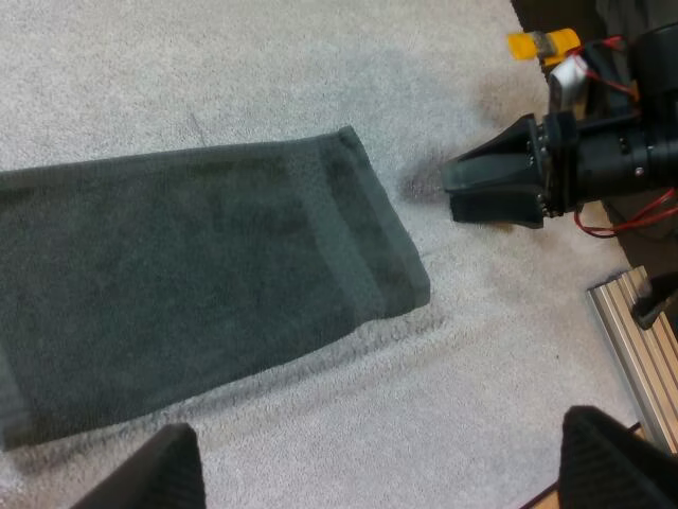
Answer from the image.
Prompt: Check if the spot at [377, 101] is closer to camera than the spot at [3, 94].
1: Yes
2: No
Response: 2

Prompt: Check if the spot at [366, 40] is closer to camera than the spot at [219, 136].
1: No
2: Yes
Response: 1

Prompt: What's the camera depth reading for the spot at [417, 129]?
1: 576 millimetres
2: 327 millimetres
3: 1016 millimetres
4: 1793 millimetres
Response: 1

